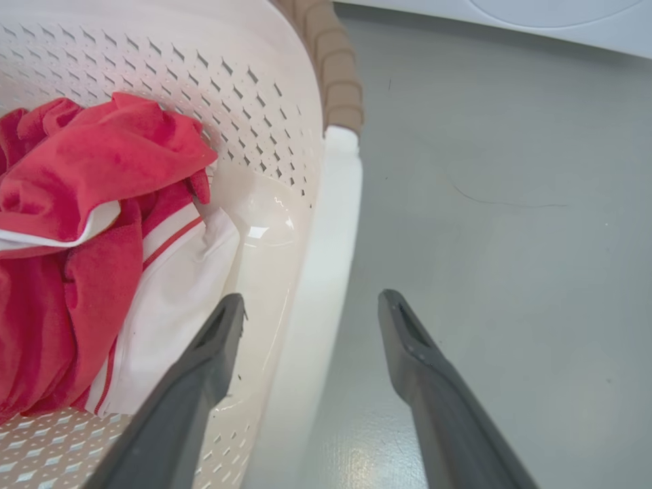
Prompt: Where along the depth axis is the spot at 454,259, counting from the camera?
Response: Around 234 mm

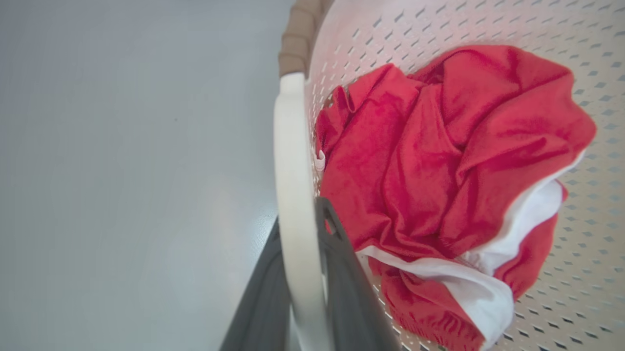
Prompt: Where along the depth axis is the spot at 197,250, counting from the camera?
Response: Around 224 mm

